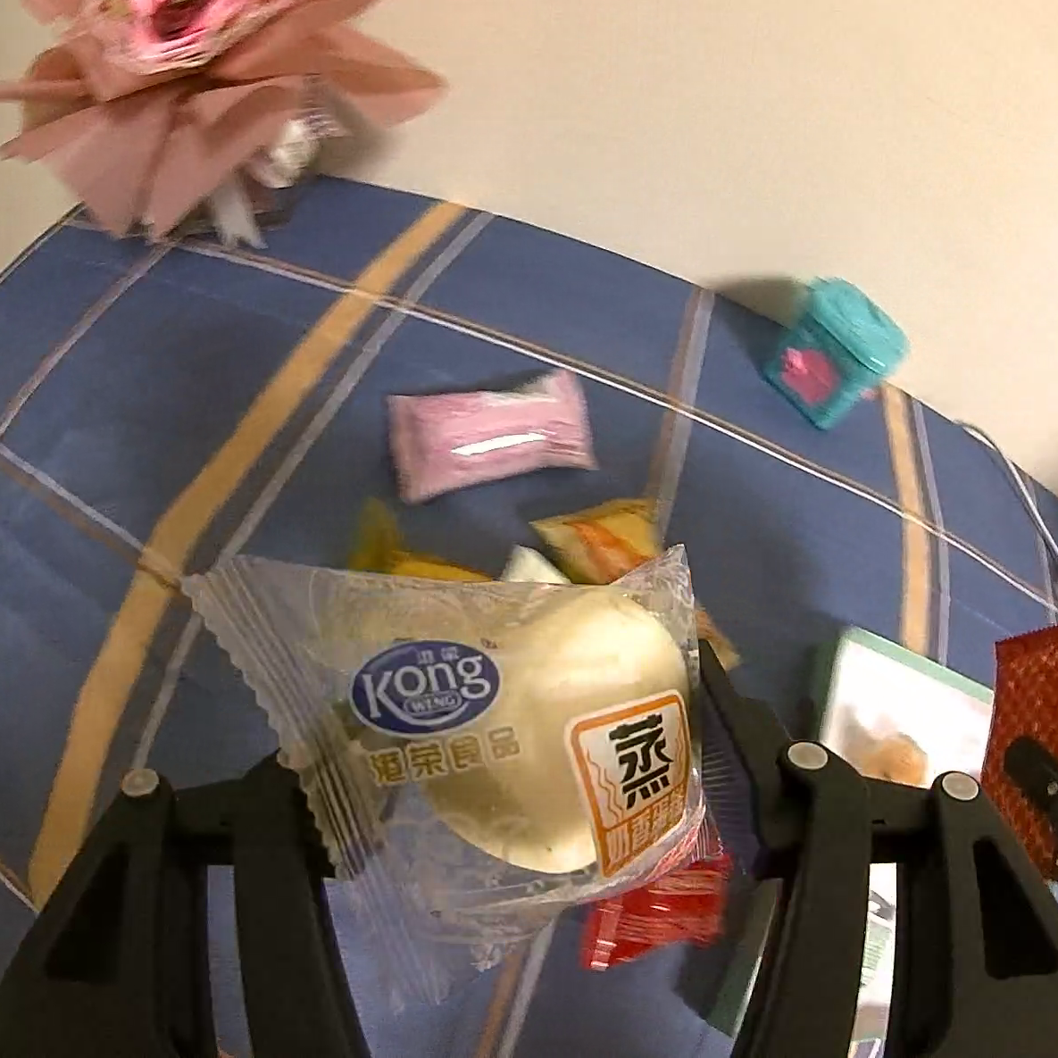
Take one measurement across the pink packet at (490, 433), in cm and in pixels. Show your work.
Real size: about 10.8 cm
Edge pixels: (392, 451), (586, 416)
Size in pixels = sqrt((586 - 392)^2 + (451 - 416)^2) = 197 px
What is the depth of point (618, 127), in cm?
34.8
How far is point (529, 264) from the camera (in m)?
0.40
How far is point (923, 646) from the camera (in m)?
0.31
